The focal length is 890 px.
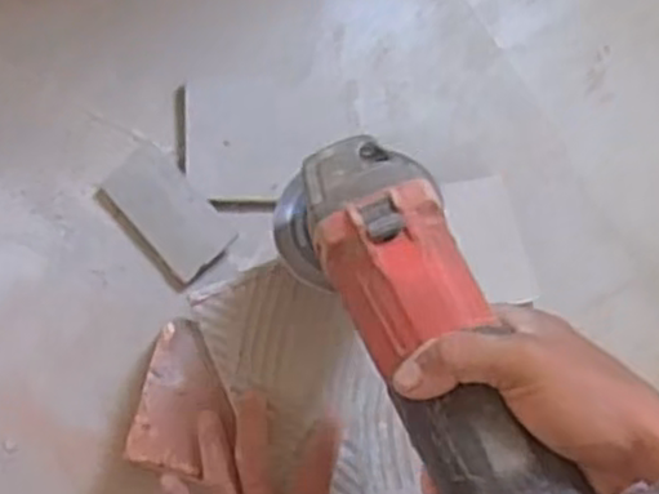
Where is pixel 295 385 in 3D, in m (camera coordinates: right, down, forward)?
(-0.022, 0.087, 0.561)

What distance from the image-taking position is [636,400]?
0.38 meters

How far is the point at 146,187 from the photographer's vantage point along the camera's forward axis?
0.62m

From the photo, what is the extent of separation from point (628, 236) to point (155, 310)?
0.35 m

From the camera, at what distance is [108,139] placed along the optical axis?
0.62 metres

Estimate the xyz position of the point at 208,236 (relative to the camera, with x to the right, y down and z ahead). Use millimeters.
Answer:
(-85, -7, 616)

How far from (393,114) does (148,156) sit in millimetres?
181

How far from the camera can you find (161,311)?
1.997 feet

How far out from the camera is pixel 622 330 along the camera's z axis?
668 mm

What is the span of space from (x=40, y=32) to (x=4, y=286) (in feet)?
0.62

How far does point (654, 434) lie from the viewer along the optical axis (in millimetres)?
372

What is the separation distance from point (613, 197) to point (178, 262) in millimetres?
324

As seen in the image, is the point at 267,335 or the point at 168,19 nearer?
the point at 267,335

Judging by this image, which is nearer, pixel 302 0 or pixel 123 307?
pixel 123 307

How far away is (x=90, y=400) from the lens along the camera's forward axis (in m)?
0.59

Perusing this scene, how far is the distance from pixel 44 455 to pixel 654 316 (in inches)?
17.28

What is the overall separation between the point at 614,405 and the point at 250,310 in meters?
0.25

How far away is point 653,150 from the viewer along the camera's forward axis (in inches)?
28.07

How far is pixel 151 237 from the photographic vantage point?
0.61 meters

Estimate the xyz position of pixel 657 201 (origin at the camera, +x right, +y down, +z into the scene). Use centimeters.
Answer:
(23.6, -3.2, 70.1)
